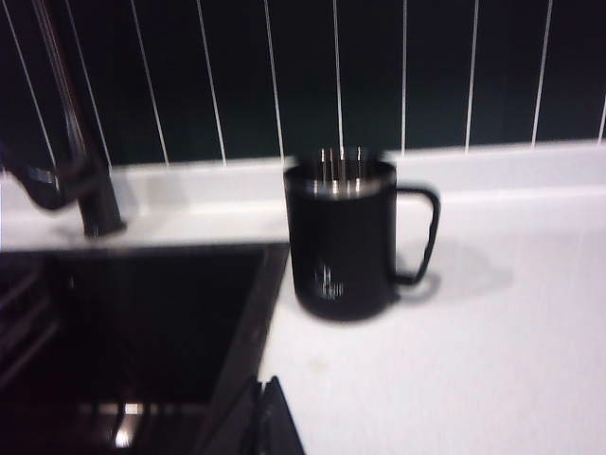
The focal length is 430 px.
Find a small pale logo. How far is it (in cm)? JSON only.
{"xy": [329, 289], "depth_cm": 32.1}
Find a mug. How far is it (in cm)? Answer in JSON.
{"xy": [342, 193], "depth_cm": 28.9}
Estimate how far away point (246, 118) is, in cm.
54.4
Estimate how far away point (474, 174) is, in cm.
53.5
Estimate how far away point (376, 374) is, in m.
0.28
